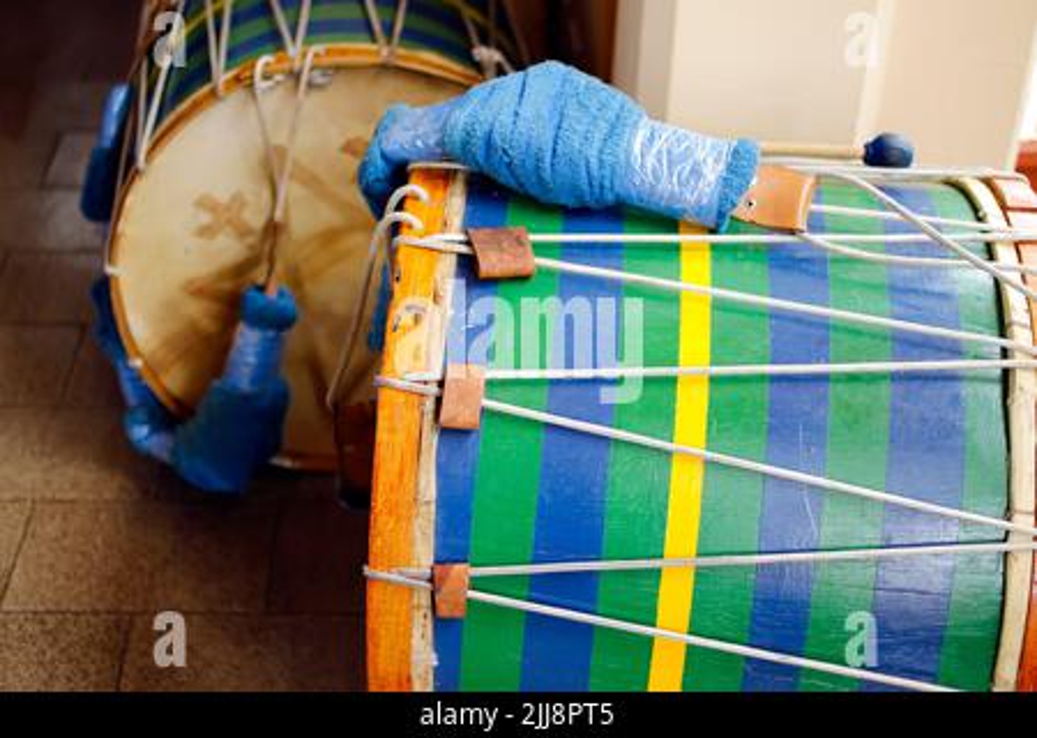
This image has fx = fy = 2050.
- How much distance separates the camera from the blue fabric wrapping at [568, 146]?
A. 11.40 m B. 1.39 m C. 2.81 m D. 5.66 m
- B
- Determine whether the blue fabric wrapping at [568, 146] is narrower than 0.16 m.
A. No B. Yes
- B
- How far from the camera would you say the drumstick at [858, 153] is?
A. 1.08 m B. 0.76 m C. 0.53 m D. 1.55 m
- D
